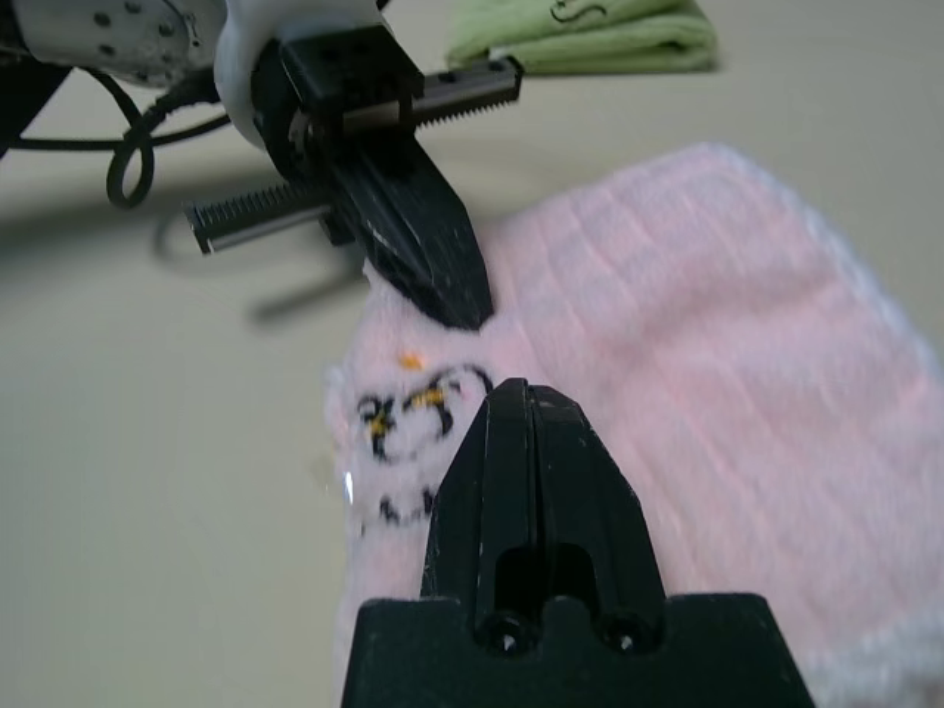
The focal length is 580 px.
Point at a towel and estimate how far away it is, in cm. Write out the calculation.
Location: (552, 36)
Opposite edges: (453, 36), (714, 36)
Apparent size = 714 - 453 = 261 px
Physical size ≈ 16.6 cm
Distance from the camera = focal length * physical size / apparent size = 580 * 16.6 / 261 = 36.9 cm
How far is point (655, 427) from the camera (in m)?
0.123
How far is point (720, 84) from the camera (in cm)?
36.0
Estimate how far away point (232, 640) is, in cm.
13.1
